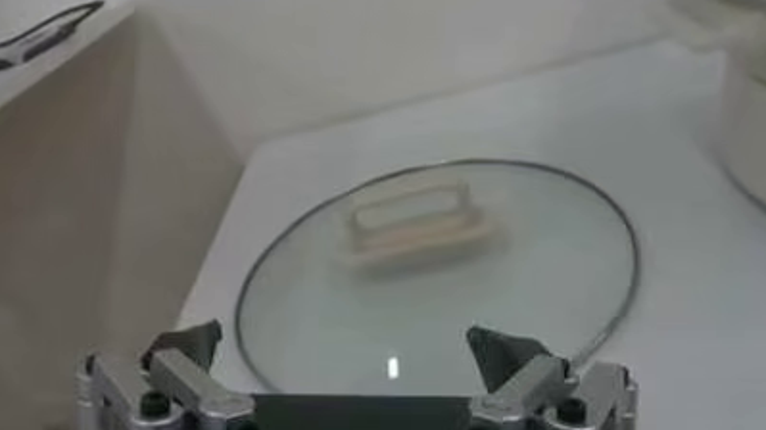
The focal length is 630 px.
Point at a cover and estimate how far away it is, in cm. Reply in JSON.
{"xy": [475, 306], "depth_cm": 40.2}
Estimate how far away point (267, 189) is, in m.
0.646
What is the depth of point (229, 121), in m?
0.766
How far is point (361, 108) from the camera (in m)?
0.735
